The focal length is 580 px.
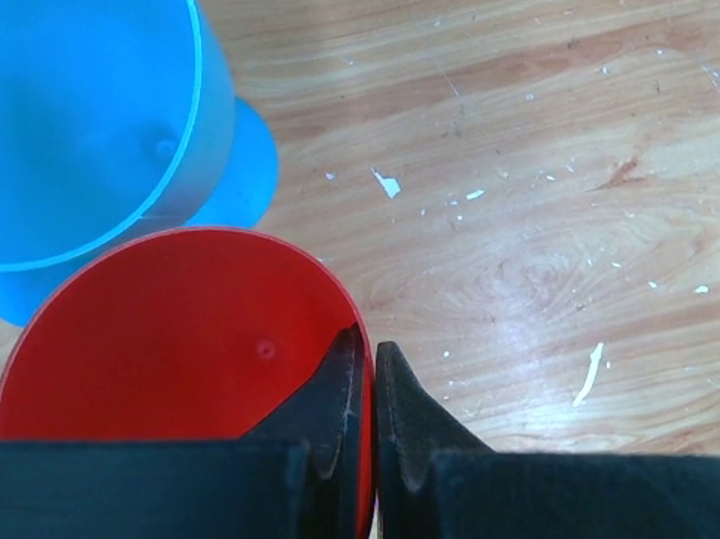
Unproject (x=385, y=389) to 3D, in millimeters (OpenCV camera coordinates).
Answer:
(5, 22, 105)

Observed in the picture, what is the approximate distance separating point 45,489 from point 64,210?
16.5 centimetres

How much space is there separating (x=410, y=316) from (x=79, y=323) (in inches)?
6.66

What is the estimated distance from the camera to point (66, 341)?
0.14m

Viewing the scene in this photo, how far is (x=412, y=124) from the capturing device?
0.916ft

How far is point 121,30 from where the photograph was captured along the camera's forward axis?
0.600ft

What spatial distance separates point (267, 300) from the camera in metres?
0.17

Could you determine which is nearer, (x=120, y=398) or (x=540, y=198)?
(x=120, y=398)

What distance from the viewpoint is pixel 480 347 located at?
0.28 metres

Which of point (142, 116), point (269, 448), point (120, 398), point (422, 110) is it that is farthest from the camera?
point (422, 110)

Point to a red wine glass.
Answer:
(172, 349)

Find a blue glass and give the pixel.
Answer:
(38,81)

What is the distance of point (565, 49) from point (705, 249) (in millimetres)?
122

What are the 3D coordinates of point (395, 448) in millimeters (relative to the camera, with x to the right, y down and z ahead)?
(5, 24, 78)

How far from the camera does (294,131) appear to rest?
0.28 metres

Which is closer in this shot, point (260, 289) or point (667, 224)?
point (260, 289)

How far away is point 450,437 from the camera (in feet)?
0.28

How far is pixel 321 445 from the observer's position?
0.259 feet

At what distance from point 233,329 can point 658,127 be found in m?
0.23
